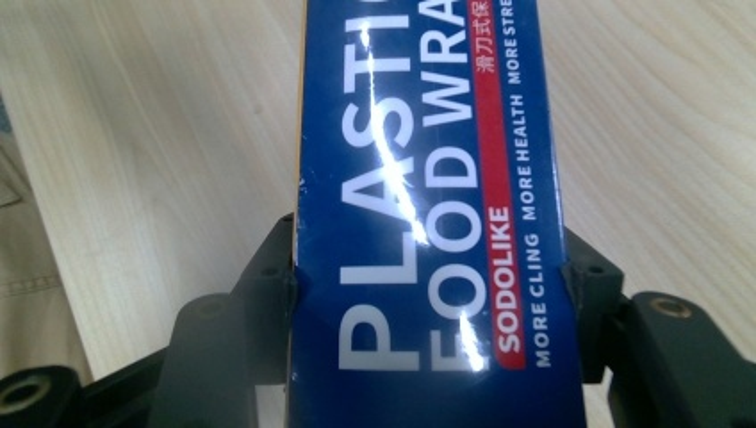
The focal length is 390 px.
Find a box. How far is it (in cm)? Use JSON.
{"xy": [427, 223], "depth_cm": 6.5}
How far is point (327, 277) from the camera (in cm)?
6.5
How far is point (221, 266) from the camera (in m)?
0.218
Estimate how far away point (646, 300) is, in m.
0.065
